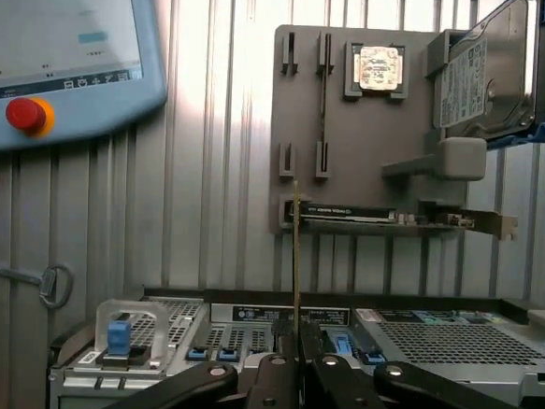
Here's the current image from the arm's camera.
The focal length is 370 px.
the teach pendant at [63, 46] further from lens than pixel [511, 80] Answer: yep
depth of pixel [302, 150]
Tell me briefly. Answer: The depth of pixel [302, 150] is 38.2 cm.
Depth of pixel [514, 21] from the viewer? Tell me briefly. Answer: The z-distance from the camera to pixel [514, 21] is 25.7 cm.
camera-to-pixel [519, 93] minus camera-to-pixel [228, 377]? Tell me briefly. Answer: Pixel [519, 93] is farther from the camera than pixel [228, 377] by 15.4 cm.
